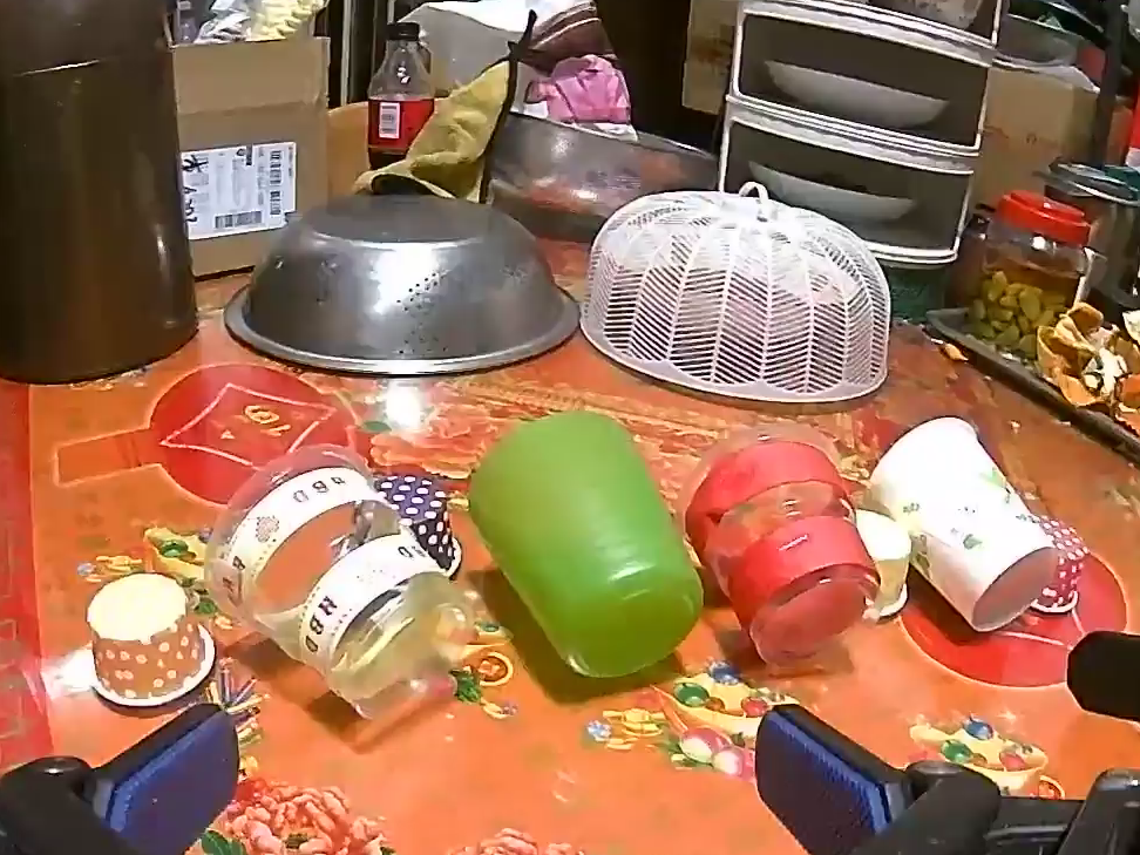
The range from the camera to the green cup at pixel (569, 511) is 0.310 metres.
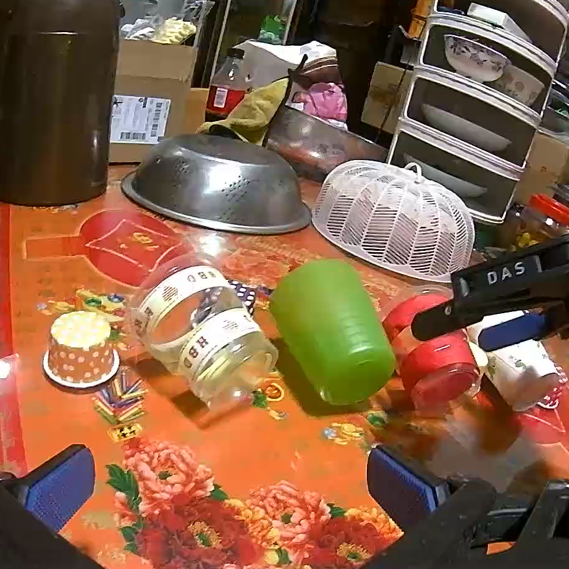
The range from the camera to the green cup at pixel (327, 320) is 0.290 metres.
